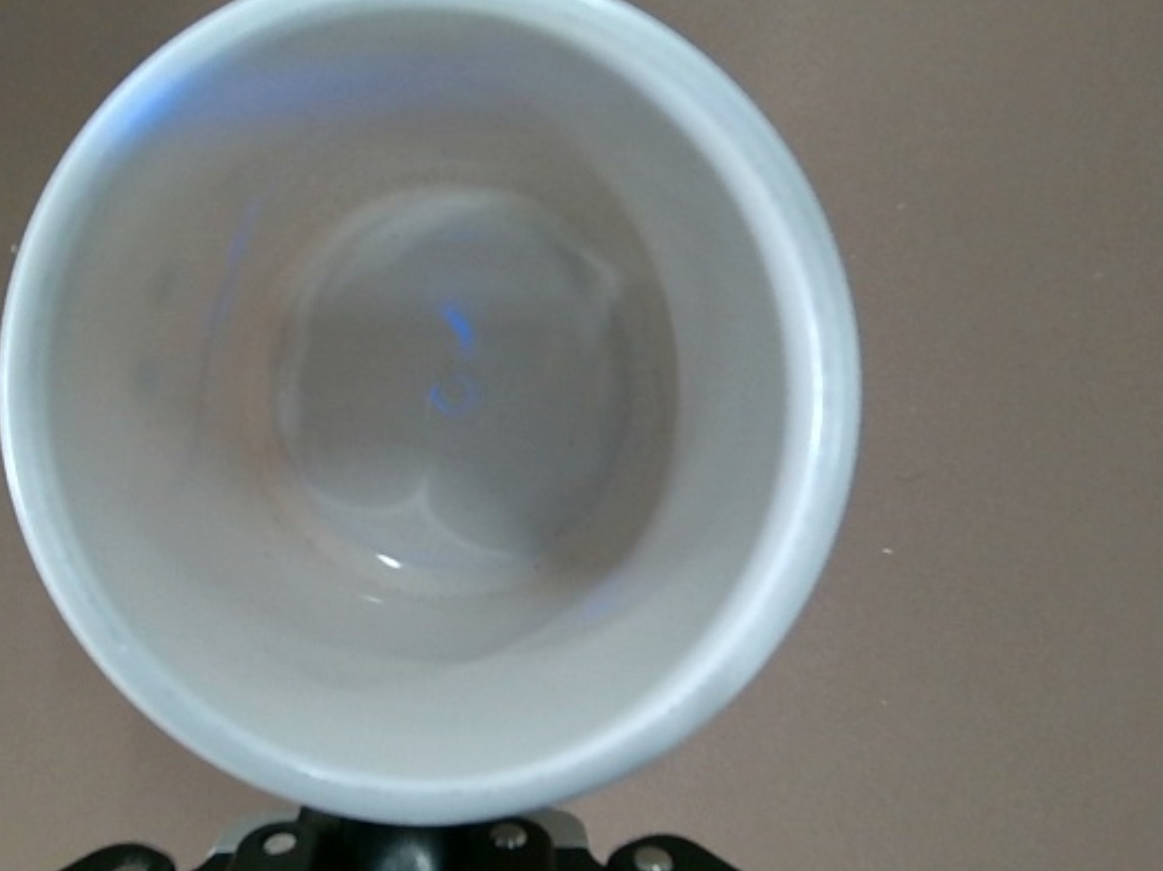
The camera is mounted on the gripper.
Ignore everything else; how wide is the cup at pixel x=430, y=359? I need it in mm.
approximately 97 millimetres

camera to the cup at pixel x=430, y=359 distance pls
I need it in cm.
approximately 17.6 centimetres

